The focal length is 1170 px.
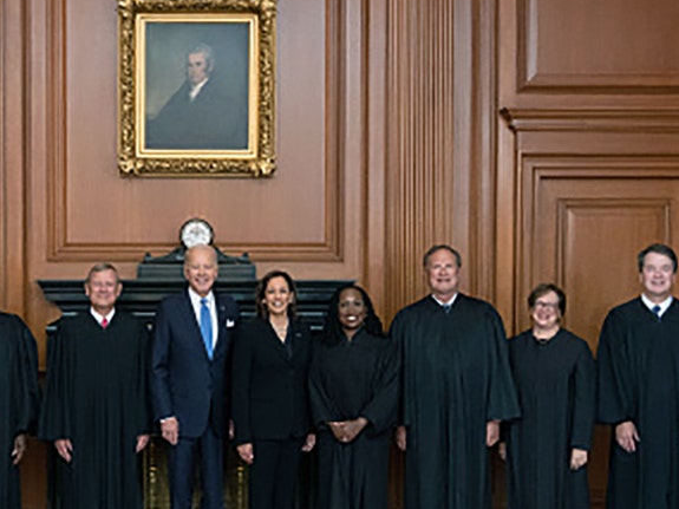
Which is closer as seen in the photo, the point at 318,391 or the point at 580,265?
the point at 318,391

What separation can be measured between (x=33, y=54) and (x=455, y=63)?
2706 mm

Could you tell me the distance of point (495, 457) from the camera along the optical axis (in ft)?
25.0

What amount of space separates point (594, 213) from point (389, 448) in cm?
218

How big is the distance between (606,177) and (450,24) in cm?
141

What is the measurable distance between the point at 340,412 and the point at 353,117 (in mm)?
2085

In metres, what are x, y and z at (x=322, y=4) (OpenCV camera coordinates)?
(-0.11, -1.62, 7.65)

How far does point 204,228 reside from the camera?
740 cm

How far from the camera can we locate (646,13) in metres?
7.88

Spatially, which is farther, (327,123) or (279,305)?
(327,123)

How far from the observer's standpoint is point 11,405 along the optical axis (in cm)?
632

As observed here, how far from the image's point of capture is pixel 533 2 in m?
7.77

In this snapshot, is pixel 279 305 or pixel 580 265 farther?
pixel 580 265

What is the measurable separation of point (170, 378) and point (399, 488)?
1.87m

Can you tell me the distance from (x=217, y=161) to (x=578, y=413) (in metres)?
2.69

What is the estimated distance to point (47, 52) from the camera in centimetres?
738

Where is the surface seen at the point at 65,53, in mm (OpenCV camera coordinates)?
(-1759, -1295, 7420)

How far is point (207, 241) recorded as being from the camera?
24.4ft

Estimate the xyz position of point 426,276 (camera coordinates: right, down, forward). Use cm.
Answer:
(54, 14, 744)

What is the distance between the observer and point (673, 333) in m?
6.89

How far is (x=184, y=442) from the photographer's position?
6476 mm
